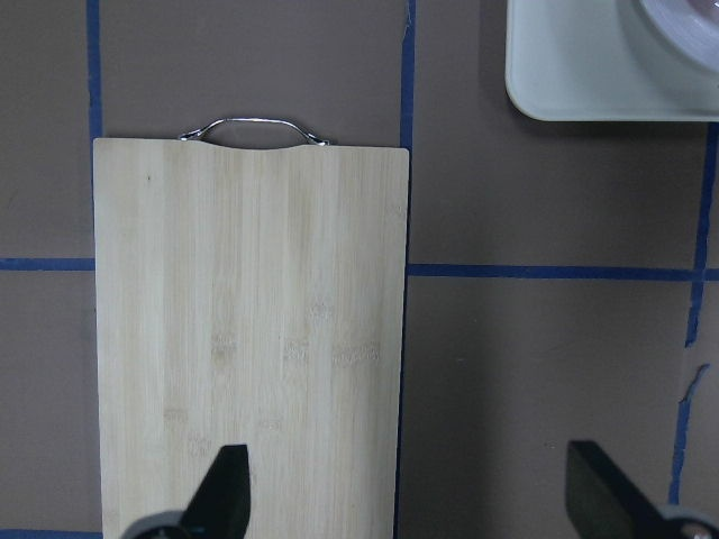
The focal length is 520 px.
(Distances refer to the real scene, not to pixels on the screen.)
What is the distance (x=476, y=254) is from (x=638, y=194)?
0.439 feet

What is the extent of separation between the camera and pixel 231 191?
0.403 m

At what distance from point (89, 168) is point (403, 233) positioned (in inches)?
9.95

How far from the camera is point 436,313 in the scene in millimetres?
422

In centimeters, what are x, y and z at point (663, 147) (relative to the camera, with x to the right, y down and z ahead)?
(23.4, -9.7, 40.5)

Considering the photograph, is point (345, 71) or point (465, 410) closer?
point (345, 71)

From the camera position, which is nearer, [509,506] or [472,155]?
[472,155]

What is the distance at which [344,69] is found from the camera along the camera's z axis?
0.401 m

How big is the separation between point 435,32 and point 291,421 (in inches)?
12.84

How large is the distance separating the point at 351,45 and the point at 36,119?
0.252 m

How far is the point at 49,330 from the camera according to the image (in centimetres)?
42.7

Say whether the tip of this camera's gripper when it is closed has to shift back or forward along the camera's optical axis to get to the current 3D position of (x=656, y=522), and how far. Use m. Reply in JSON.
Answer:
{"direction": "back", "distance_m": 0.051}

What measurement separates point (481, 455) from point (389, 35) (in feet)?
1.132

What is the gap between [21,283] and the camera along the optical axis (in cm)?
42.2

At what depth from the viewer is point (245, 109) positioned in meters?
0.405

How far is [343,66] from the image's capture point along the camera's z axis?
401 mm

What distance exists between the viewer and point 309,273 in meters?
0.410

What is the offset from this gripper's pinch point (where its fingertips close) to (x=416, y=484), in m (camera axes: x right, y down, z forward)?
(0.033, 0.122, 0.277)

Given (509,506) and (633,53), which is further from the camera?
(509,506)

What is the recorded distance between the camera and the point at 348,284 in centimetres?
41.1

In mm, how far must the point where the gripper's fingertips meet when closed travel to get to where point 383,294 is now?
255

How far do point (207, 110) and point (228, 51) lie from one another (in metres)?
0.048

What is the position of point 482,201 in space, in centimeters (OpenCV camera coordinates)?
(9.5, -5.5, 41.1)

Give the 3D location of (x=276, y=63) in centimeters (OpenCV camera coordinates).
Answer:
(-6.6, -16.0, 40.1)

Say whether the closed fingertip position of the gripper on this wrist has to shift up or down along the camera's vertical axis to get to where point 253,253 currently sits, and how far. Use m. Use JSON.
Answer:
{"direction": "up", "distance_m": 0.072}
